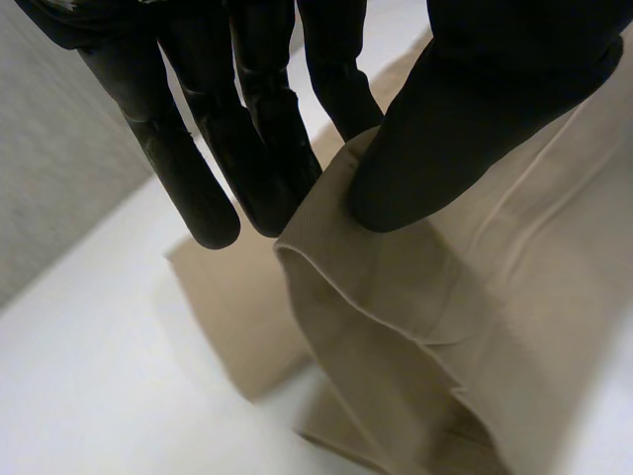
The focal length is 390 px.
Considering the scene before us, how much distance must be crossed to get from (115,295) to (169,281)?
0.09 metres

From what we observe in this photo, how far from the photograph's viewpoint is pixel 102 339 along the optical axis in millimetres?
461

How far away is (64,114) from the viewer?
63.6 cm

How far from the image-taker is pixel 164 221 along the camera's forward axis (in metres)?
0.60

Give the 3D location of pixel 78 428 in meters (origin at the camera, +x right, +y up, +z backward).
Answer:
(-0.237, -0.187, -0.381)

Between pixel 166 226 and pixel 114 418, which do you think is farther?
pixel 166 226

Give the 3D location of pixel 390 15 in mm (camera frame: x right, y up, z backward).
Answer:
(163, 506, -864)

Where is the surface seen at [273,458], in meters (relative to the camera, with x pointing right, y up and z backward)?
(-0.035, -0.172, -0.304)

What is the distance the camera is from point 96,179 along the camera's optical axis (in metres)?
0.69

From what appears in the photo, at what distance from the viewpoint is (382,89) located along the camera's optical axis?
659 mm

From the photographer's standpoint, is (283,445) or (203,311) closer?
(283,445)

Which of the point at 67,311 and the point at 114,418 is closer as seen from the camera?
the point at 114,418

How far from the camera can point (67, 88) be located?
631 millimetres

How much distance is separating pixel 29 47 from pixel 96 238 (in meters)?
0.31

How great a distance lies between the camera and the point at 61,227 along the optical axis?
2.192 feet

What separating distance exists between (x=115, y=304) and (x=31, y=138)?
13.13 inches

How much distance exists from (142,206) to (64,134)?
169 millimetres

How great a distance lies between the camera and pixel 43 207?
2.113ft

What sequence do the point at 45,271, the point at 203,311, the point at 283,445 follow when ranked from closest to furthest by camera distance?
the point at 283,445
the point at 203,311
the point at 45,271

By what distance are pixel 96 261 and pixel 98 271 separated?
0.04 metres

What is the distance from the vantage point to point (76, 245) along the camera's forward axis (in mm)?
682

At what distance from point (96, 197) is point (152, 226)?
6.95 inches

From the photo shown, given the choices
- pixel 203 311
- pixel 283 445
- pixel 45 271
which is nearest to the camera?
pixel 283 445
